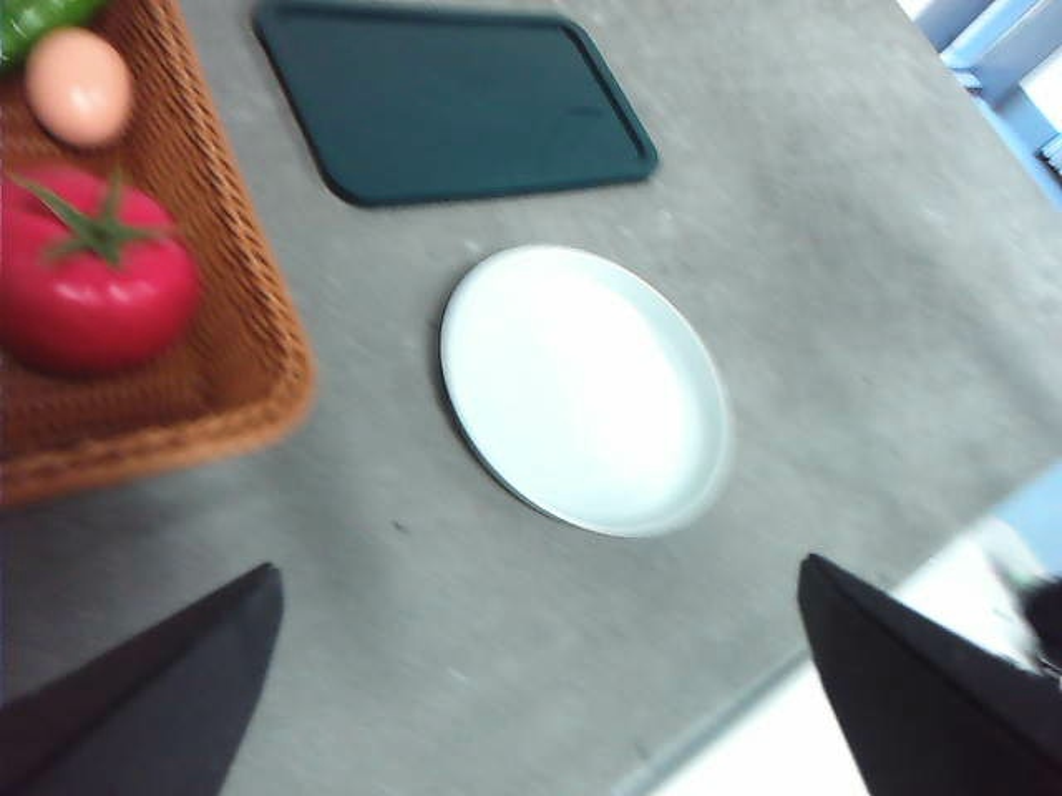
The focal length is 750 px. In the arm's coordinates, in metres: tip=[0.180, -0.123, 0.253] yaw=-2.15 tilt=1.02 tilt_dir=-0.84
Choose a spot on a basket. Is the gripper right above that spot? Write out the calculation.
Basket: at (229, 388)
Going straight down, the gripper lands at: (323, 785)
Error right in the image ≈ -0.070 m
Error up in the image ≈ 0.148 m
Image right, in the arm's axes = (cos(yaw), sin(yaw)) = (cos(-2.15), sin(-2.15)) = (-0.547, -0.837)
Image up, in the arm's axes = (-sin(yaw), cos(yaw)) = (0.837, -0.547)
Move = error right × image right + error up × image up = -0.070 × (-0.547, -0.837) + 0.148 × (0.837, -0.547) = (0.162, -0.022) m
Goal = tip + move = (0.180, -0.123) + (0.162, -0.022) = (0.342, -0.145) m
Distance to move = √(0.162² + (-0.022)²) = 0.163 m
Lined up (within 0.02 m)? 0.163 ≥ 0.02, so no
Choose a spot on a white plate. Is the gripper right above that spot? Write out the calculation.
White plate: at (584, 388)
Going straight down, the gripper lands at: (323, 785)
Error right in the image ≈ 0.118 m
Error up in the image ≈ 0.217 m
Image right, in the arm's axes = (cos(yaw), sin(yaw)) = (cos(-2.15), sin(-2.15)) = (-0.547, -0.837)
Image up, in the arm's axes = (-sin(yaw), cos(yaw)) = (0.837, -0.547)
Move = error right × image right + error up × image up = 0.118 × (-0.547, -0.837) + 0.217 × (0.837, -0.547) = (0.117, -0.217) m
Goal = tip + move = (0.180, -0.123) + (0.117, -0.217) = (0.297, -0.340) m
Distance to move = √(0.117² + (-0.217)²) = 0.247 m
Lined up (within 0.02 m)? 0.247 ≥ 0.02, so no
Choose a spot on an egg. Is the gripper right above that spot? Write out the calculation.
Egg: at (78, 82)
Going straight down, the gripper lands at: (323, 785)
Error right in the image ≈ -0.165 m
Error up in the image ≈ 0.271 m
Image right, in the arm's axes = (cos(yaw), sin(yaw)) = (cos(-2.15), sin(-2.15)) = (-0.547, -0.837)
Image up, in the arm's axes = (-sin(yaw), cos(yaw)) = (0.837, -0.547)
Move = error right × image right + error up × image up = -0.165 × (-0.547, -0.837) + 0.271 × (0.837, -0.547) = (0.317, -0.010) m
Goal = tip + move = (0.180, -0.123) + (0.317, -0.010) = (0.497, -0.133) m
Distance to move = √(0.317² + (-0.010)²) = 0.317 m
Lined up (within 0.02 m)? 0.317 ≥ 0.02, so no
